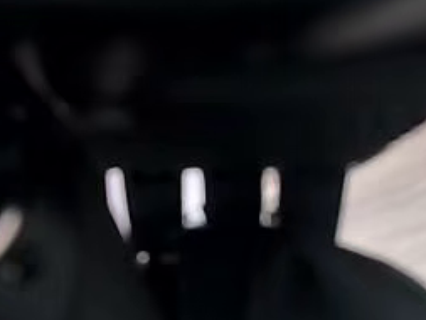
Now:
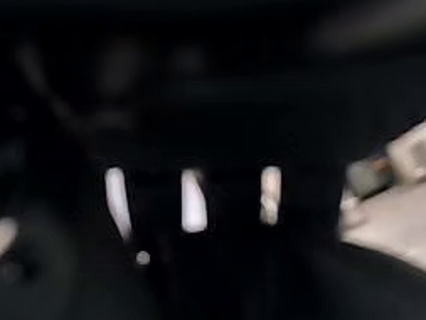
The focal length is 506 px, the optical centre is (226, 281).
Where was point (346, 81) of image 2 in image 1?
on the gripper
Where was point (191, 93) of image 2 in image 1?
on the gripper
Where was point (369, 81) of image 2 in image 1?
on the gripper
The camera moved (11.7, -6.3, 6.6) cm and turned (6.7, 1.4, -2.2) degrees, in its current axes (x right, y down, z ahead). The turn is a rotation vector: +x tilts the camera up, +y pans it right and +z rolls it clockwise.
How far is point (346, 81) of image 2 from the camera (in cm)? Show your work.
Match in image 1: it moves with the camera, so can't triangulate
Depth by eye ≈ 6.2 cm
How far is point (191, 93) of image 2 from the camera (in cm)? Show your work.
Match in image 1: it moves with the camera, so can't triangulate
Depth by eye ≈ 6.3 cm
